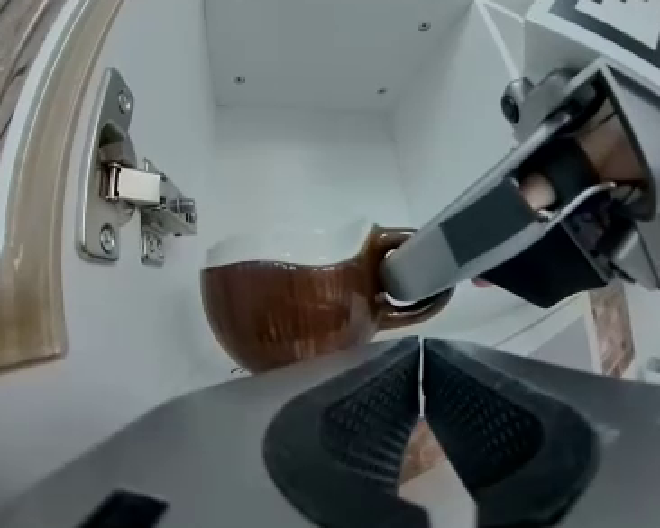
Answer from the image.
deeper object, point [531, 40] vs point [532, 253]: Point [532, 253].
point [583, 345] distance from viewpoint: 16.2 centimetres.
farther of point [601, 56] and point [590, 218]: Point [590, 218].
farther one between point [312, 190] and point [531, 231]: Point [312, 190].
